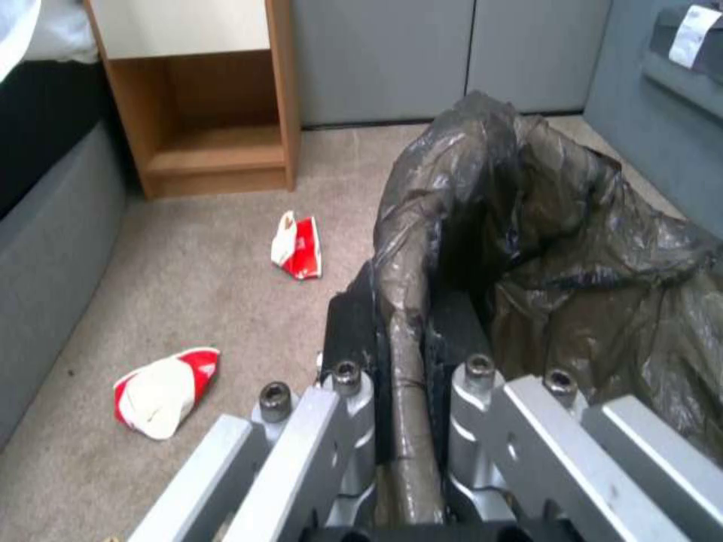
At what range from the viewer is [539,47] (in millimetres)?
1192

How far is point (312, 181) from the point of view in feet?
3.473

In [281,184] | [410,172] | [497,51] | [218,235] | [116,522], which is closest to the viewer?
[410,172]

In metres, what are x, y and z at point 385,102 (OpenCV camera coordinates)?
(0.088, -0.444, 1.273)

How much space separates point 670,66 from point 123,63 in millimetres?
1280

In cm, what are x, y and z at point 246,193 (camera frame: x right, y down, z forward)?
(-30.8, -16.6, 101.6)

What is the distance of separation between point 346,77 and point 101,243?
2.609 ft

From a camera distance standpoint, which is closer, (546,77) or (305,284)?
(305,284)

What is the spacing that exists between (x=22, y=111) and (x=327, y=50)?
2.597ft

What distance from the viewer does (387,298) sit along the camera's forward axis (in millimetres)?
122

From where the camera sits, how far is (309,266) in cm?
79.5

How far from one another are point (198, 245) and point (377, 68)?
2.339ft

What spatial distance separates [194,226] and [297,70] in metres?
0.537

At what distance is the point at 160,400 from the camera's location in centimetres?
55.3

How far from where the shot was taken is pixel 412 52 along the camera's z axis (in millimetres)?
1187

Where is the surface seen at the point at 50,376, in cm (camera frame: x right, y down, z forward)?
(-52.5, 12.9, 62.8)

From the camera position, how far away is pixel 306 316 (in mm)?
715

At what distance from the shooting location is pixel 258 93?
1.217 meters

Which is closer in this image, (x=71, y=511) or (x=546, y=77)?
(x=71, y=511)

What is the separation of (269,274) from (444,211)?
693mm

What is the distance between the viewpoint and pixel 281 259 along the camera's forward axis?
80.5 centimetres

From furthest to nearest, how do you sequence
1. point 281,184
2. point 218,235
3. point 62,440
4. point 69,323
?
1. point 281,184
2. point 218,235
3. point 69,323
4. point 62,440

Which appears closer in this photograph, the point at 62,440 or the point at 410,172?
the point at 410,172
